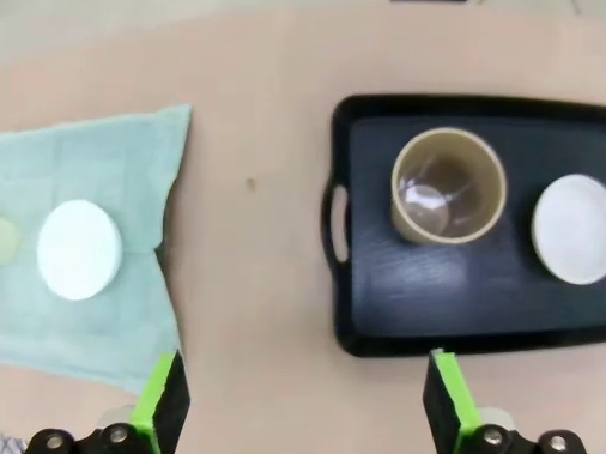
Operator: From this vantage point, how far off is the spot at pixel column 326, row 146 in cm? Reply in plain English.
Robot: Depth: 49.7 cm.
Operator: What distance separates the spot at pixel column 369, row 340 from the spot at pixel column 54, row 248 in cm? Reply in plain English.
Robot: Roughly 38.3 cm.
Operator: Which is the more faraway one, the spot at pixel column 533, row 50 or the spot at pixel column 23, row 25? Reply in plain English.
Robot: The spot at pixel column 23, row 25 lies farther out.
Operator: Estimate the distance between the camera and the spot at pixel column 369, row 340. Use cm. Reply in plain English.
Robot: Somewhere near 46.0 cm.
